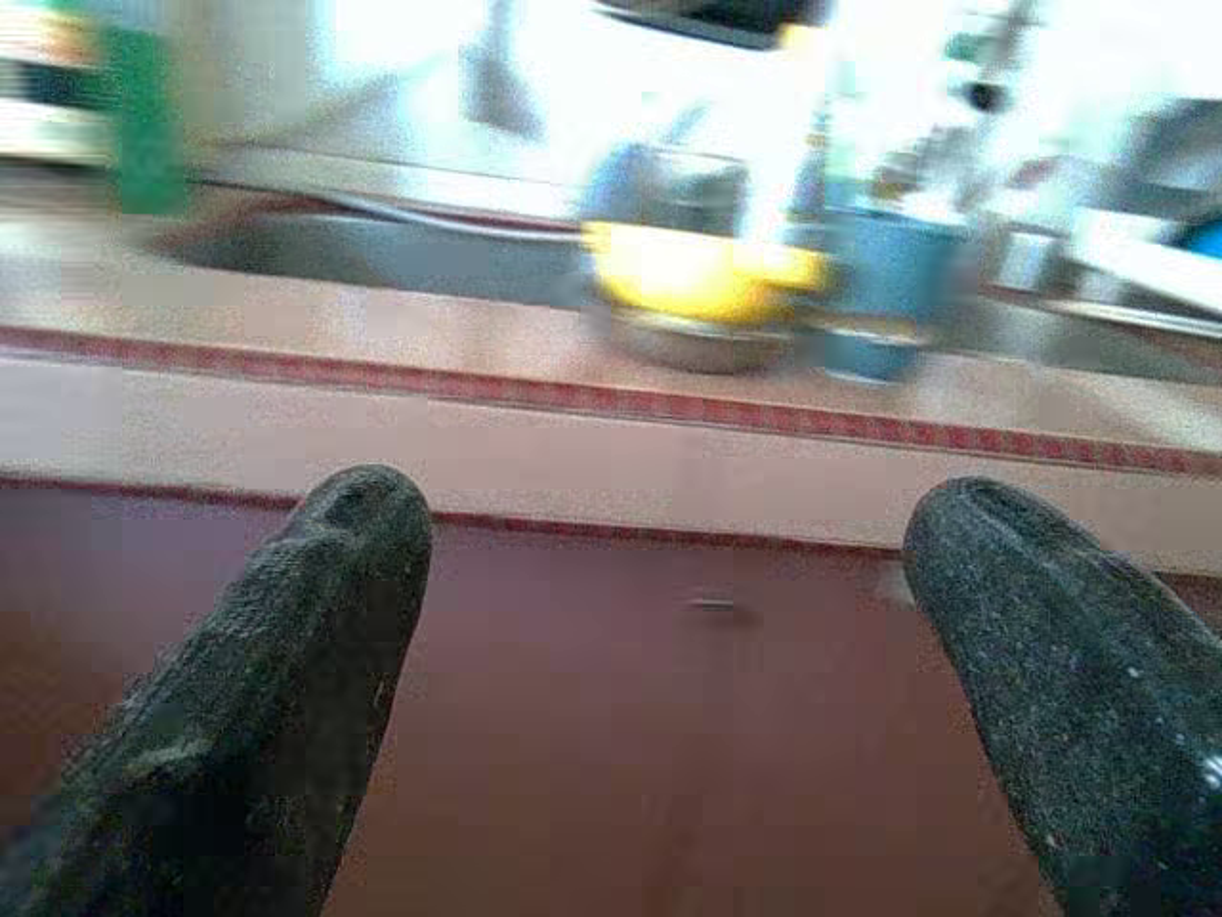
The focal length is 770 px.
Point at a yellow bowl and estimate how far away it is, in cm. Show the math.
Location: (673, 272)
Endpoints: (696, 318), (708, 236)
Size in pixels = √((708 - 696)² + (318 - 236)²) = 83 px
Physical size ≈ 4.3 cm
Distance from the camera = focal length × physical size / size in pixels = 770 × 4.3 / 83 = 39.9 cm
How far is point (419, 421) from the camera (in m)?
0.378
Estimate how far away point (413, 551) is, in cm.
9.3
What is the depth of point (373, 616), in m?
0.080
